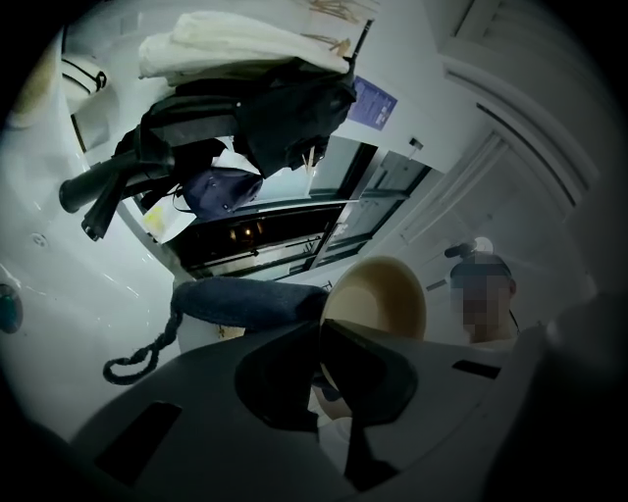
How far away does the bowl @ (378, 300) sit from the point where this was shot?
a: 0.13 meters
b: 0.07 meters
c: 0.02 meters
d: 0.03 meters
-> a
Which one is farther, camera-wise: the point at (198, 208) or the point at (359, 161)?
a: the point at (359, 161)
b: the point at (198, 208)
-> a
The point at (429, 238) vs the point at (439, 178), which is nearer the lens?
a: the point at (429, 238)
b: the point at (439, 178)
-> b
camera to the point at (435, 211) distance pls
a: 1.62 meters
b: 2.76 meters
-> b
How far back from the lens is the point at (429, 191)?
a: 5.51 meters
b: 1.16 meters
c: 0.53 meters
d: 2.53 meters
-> d
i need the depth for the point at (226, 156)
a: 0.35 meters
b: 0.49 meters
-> b
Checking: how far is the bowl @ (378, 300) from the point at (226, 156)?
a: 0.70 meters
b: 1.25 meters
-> a
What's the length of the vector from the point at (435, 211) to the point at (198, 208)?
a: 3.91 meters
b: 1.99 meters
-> a
